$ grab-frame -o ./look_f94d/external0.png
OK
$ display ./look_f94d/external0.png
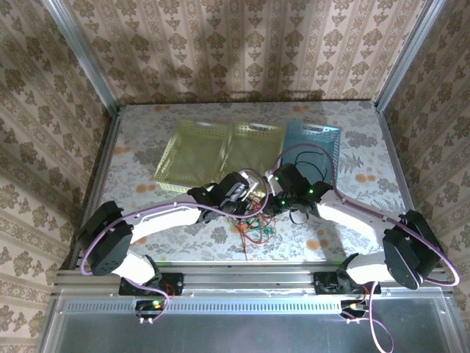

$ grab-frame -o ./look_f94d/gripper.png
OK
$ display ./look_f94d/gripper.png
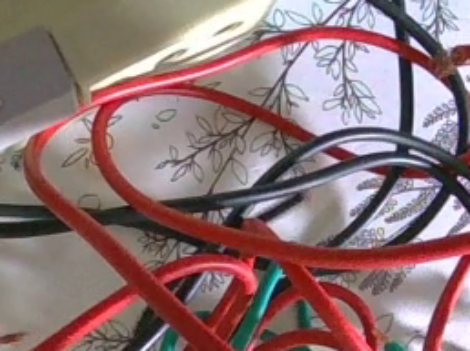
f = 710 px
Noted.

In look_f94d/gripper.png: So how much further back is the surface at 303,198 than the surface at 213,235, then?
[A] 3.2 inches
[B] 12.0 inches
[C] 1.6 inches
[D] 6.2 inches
C
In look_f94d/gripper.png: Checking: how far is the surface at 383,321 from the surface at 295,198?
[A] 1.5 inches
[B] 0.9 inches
A
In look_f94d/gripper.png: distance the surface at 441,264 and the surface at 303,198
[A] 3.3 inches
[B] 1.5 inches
B
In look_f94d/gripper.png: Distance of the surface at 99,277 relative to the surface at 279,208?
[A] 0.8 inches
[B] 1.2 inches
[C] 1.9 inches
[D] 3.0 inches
C
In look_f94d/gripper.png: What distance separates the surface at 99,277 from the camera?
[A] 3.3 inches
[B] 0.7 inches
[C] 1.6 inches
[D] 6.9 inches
D
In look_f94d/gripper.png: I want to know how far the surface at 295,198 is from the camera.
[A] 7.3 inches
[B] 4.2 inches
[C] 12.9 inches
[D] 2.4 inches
A
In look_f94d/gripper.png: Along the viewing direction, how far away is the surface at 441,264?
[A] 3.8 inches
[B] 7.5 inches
B
